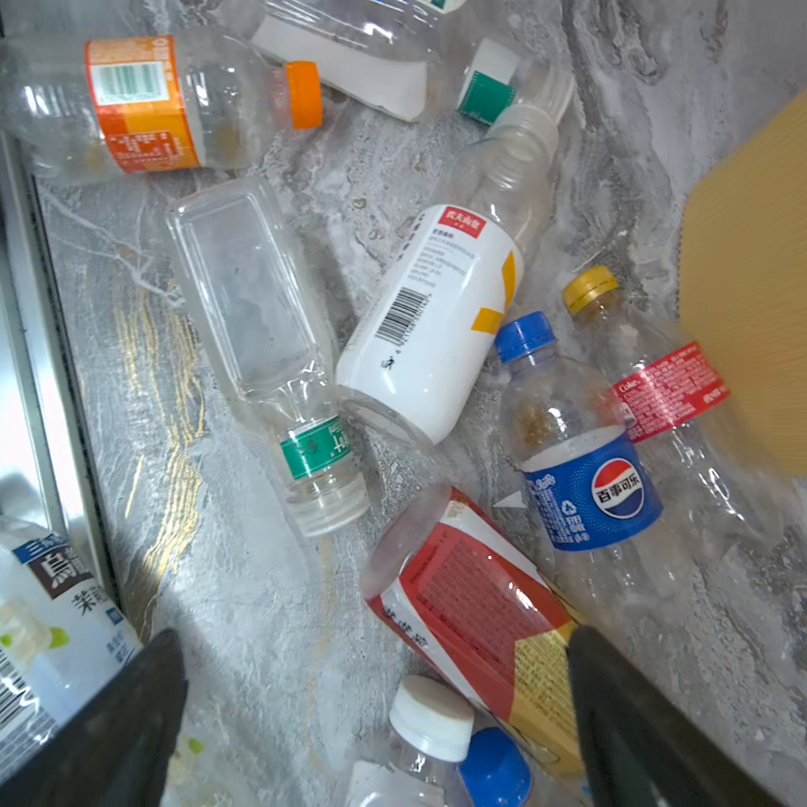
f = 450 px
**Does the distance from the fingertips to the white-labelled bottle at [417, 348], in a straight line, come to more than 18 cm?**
No.

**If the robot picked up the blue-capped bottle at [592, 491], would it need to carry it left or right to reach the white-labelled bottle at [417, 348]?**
Left.

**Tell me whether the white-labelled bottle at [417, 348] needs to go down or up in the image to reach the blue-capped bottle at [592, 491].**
Down.

